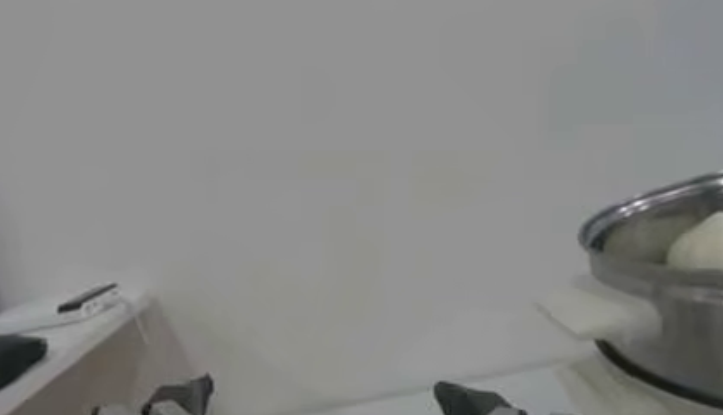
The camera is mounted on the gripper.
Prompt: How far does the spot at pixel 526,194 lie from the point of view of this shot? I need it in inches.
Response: 26.6

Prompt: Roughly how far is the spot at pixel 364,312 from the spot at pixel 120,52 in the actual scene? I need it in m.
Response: 0.436

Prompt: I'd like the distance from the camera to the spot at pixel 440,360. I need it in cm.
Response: 69.9

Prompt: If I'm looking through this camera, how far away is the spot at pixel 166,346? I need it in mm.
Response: 713

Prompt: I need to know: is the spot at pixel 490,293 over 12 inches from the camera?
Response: yes

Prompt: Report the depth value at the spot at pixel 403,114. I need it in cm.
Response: 67.4

